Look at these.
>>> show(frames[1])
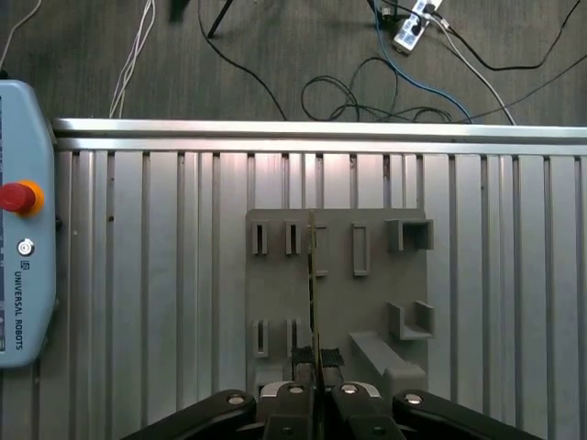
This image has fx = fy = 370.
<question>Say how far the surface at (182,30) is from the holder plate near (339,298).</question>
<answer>Around 47.7 inches</answer>
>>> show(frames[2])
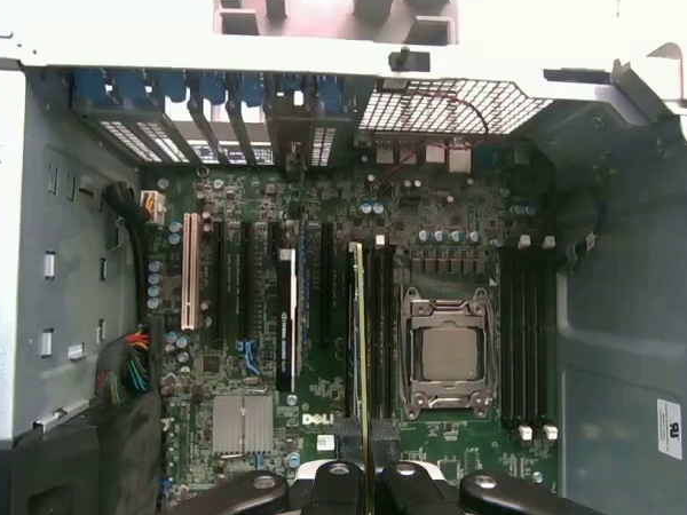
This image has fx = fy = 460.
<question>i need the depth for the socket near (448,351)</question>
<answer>Around 13.8 inches</answer>
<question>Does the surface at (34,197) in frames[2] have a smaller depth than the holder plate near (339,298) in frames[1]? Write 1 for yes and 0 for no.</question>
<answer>1</answer>
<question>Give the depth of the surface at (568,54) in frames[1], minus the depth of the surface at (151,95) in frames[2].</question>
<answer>43.6 inches</answer>
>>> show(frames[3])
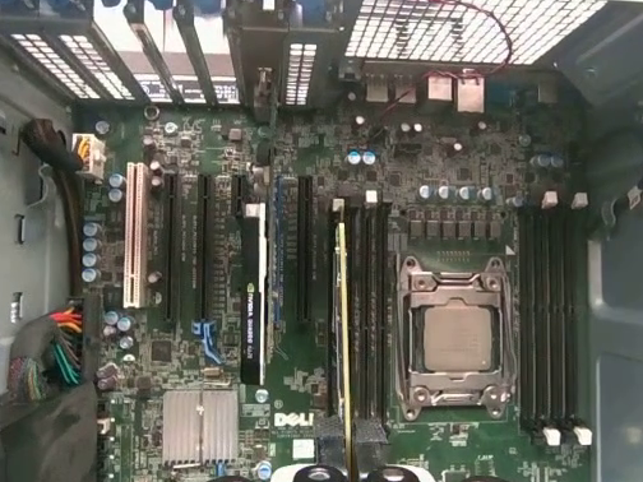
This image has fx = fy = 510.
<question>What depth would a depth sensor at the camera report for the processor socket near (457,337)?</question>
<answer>Around 12.4 inches</answer>
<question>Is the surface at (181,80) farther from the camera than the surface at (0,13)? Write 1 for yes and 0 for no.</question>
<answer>1</answer>
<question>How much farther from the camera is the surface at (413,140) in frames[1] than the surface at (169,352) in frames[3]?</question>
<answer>5.1 inches</answer>
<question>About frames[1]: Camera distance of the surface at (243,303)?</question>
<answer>Around 16.2 inches</answer>
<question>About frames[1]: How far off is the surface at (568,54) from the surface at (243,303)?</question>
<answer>Around 63.2 inches</answer>
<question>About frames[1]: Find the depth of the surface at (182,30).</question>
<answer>Around 49.2 inches</answer>
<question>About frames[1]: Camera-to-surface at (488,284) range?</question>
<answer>Around 16.9 inches</answer>
